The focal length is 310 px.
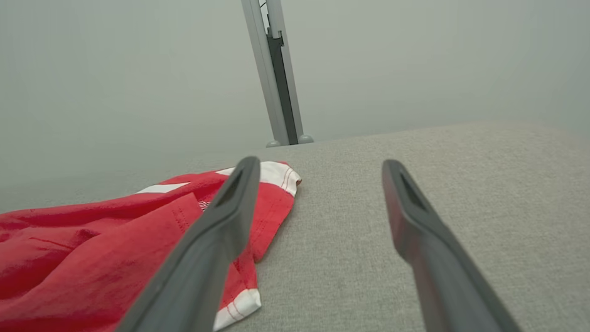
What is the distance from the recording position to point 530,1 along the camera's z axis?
1.883 ft

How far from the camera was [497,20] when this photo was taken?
60.0cm

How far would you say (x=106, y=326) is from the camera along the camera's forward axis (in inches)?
8.53

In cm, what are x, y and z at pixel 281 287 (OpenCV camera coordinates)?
(-1.0, 9.0, 23.4)

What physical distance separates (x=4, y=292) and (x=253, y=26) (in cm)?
60.2

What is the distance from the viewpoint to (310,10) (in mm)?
639

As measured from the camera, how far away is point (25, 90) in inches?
30.01

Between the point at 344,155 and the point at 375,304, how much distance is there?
22.0 cm

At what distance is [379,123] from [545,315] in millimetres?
609

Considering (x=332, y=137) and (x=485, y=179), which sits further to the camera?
(x=332, y=137)

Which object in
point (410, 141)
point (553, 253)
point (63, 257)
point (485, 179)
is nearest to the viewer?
point (553, 253)

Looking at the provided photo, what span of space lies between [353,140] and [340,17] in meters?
0.342

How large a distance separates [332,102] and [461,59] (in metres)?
0.311

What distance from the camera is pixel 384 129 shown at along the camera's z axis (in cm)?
75.5

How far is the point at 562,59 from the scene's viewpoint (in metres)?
0.620

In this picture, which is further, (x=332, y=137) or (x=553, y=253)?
(x=332, y=137)

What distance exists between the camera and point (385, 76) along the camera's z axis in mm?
689

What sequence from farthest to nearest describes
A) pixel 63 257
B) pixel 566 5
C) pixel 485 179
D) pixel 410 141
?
pixel 566 5, pixel 410 141, pixel 485 179, pixel 63 257

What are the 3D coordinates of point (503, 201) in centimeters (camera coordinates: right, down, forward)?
(19.3, 3.3, 26.7)

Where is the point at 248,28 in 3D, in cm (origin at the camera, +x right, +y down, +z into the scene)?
(-10.0, -30.2, 66.6)

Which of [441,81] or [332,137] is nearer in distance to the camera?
[441,81]

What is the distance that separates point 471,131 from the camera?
1.329 ft

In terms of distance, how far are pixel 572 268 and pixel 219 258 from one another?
25.0cm
